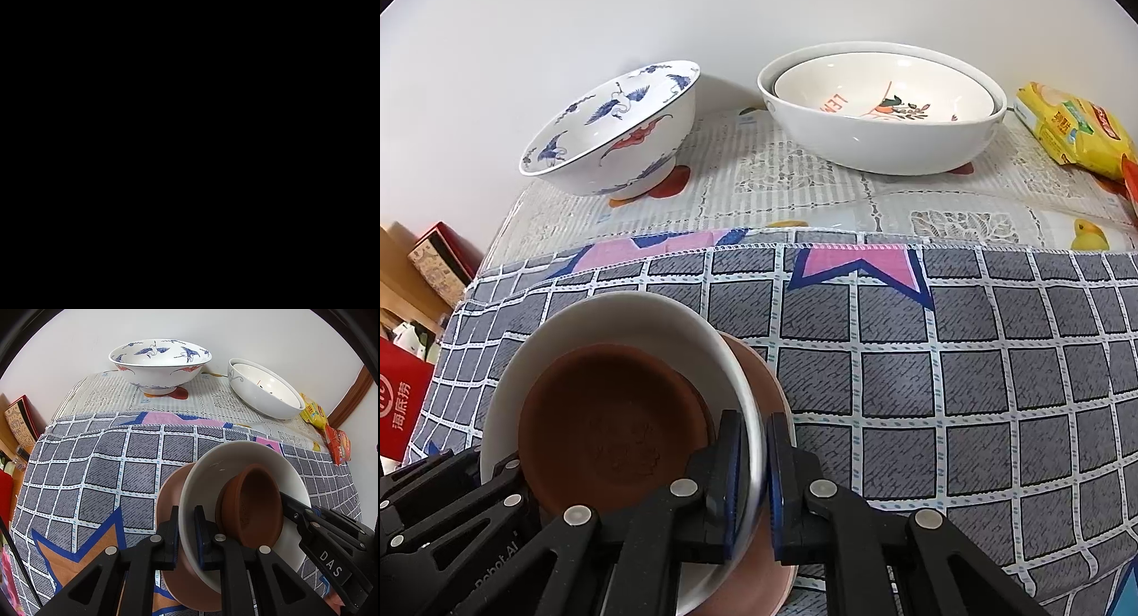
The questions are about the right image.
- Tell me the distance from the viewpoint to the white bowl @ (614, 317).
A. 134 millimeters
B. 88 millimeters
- A. 134 millimeters
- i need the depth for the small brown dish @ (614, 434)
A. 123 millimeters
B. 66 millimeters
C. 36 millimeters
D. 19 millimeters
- A. 123 millimeters
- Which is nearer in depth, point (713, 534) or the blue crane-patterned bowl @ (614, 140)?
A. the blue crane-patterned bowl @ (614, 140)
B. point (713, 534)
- B. point (713, 534)
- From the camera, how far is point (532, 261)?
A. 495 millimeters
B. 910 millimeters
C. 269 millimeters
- C. 269 millimeters
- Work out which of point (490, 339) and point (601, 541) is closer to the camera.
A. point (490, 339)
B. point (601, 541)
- B. point (601, 541)
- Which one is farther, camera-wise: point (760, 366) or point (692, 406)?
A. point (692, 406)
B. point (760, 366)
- B. point (760, 366)
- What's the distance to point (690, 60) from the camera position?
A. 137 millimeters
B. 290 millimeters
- B. 290 millimeters
